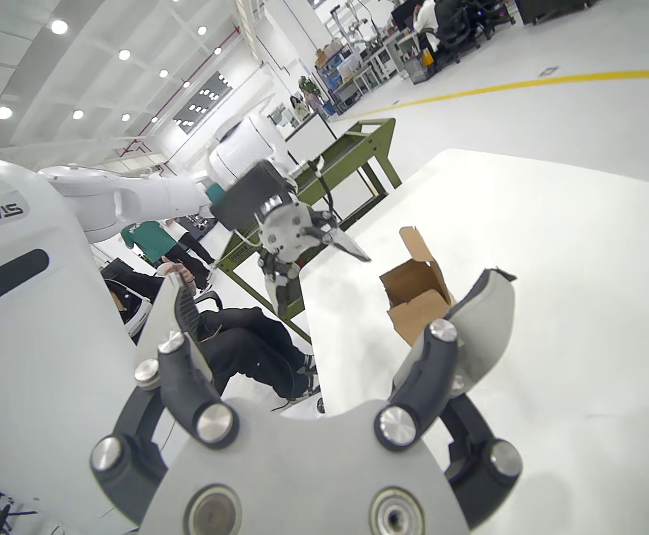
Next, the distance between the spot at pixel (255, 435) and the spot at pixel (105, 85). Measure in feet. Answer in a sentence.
The spot at pixel (105, 85) lies at a distance from the spot at pixel (255, 435) of about 21.4 ft.
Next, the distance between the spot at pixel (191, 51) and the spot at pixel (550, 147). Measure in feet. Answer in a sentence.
The spot at pixel (550, 147) lies at a distance from the spot at pixel (191, 51) of about 22.1 ft.
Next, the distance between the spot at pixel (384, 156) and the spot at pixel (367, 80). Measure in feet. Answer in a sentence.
The spot at pixel (367, 80) lies at a distance from the spot at pixel (384, 156) of about 18.4 ft.
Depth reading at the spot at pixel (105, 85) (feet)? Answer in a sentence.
The camera sees the spot at pixel (105, 85) at a depth of 13.9 ft.
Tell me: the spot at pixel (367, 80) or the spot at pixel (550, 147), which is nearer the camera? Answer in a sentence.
In the comparison between the spot at pixel (367, 80) and the spot at pixel (550, 147), the closer to the camera is the spot at pixel (550, 147).
